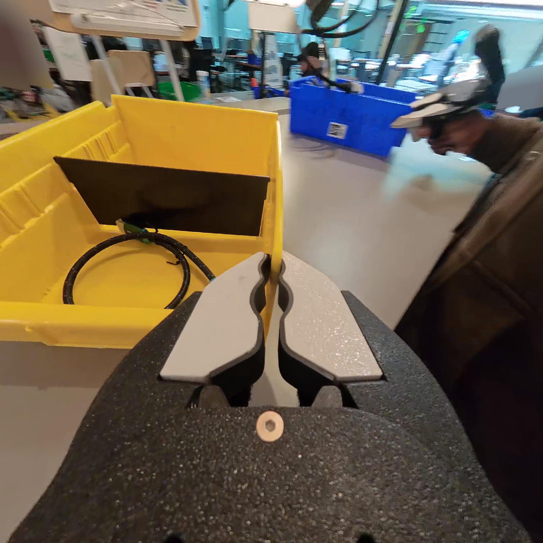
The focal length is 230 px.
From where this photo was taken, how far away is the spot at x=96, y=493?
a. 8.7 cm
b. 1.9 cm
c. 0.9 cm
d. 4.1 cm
d
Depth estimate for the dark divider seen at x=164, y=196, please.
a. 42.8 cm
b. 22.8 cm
b
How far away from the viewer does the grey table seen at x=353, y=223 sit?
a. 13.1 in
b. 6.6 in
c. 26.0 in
a
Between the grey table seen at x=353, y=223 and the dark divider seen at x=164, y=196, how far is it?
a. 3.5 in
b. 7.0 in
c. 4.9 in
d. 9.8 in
d
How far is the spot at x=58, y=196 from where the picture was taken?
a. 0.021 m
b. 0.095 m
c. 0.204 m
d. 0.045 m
c
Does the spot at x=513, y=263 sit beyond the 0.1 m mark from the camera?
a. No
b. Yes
b
